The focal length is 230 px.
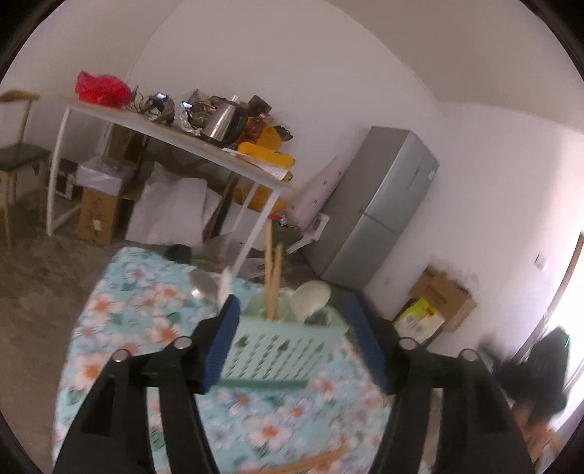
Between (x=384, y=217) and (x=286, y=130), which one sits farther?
(x=384, y=217)

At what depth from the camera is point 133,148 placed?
128.3cm

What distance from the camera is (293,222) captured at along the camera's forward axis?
2086mm

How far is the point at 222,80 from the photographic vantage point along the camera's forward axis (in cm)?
152.3

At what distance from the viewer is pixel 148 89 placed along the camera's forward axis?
4.409 feet

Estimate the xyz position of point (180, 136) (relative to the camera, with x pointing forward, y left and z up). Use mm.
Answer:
(681, 409, 402)

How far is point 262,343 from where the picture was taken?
0.858ft

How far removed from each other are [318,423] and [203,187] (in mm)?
1374

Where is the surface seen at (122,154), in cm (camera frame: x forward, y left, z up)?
(114.4, 119.6, 64.6)

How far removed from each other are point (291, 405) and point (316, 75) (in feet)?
7.780

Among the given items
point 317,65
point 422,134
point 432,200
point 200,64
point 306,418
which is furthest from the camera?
point 422,134

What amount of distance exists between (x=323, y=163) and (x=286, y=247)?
94.0 centimetres

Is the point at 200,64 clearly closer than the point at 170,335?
No

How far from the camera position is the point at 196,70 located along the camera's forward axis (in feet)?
4.618

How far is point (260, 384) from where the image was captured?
29.1 centimetres

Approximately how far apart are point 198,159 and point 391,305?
7.196 ft

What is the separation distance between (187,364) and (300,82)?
2.278 metres

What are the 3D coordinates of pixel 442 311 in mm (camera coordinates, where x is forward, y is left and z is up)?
(1277, -1063, -464)

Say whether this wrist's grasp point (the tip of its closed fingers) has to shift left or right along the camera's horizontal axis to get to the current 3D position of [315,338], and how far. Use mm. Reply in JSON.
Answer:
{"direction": "right", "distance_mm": 32}

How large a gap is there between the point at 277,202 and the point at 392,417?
6.705ft

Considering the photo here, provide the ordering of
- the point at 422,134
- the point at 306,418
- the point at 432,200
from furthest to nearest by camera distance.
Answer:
the point at 422,134 → the point at 432,200 → the point at 306,418

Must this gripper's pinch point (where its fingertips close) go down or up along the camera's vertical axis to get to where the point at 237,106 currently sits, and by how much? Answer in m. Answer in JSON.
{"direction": "up", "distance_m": 0.647}

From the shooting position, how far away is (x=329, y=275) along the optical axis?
2.071 metres

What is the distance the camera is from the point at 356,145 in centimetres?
215.4

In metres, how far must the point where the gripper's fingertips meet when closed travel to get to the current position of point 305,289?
0.178

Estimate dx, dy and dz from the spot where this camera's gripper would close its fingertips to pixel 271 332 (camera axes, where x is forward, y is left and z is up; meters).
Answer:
(0.127, 0.025, -0.070)
